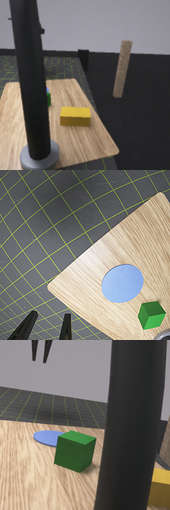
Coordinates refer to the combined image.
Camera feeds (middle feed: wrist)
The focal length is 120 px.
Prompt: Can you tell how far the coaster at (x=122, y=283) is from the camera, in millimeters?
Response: It's roughly 240 mm from the lens.

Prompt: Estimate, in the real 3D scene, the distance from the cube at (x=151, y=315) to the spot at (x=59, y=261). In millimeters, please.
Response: About 240 mm apart.

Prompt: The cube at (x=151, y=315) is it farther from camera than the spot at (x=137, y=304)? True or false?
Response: false

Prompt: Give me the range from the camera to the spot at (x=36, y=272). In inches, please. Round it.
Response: Its depth is about 10 in.

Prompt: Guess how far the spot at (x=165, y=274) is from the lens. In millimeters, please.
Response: Its depth is about 236 mm.

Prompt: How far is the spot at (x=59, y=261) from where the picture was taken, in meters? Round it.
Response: 0.23 m from the camera.

